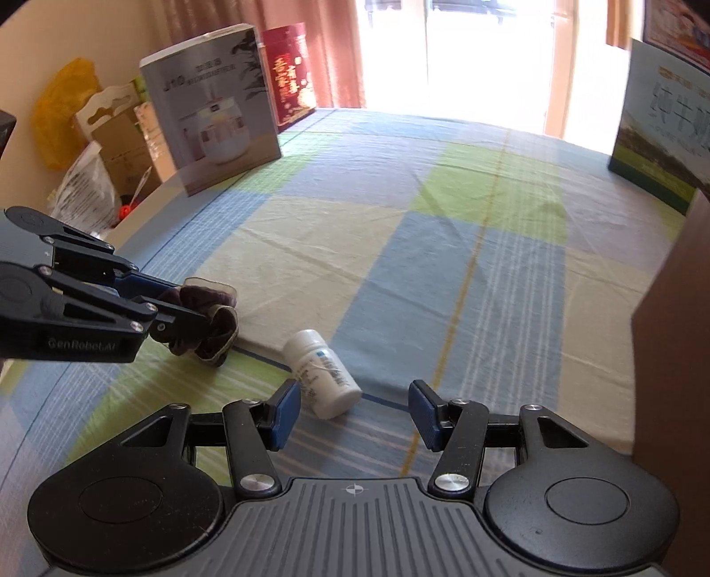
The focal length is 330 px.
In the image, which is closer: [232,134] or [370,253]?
[370,253]

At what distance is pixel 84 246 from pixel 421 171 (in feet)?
1.014

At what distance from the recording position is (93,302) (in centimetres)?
10.8

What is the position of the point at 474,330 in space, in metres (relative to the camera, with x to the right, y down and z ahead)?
(0.075, 0.014, 0.197)

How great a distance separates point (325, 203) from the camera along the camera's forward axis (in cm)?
30.1

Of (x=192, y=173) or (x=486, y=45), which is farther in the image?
(x=486, y=45)

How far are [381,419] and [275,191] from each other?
25.7 cm

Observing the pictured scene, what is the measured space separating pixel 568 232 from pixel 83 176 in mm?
1134

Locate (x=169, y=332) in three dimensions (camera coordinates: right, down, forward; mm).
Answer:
(-100, 14, 160)

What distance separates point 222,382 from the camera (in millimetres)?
193

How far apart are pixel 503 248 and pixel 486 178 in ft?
0.372

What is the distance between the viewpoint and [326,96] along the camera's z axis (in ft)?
3.874

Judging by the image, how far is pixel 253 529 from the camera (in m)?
0.044

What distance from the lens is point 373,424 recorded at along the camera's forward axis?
0.554 feet

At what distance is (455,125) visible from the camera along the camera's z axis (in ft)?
1.331

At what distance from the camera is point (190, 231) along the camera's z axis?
303 mm

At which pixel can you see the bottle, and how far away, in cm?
(323,374), 14.9 cm

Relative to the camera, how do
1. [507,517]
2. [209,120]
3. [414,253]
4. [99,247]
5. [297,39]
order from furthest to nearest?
[297,39] > [209,120] > [414,253] > [99,247] > [507,517]
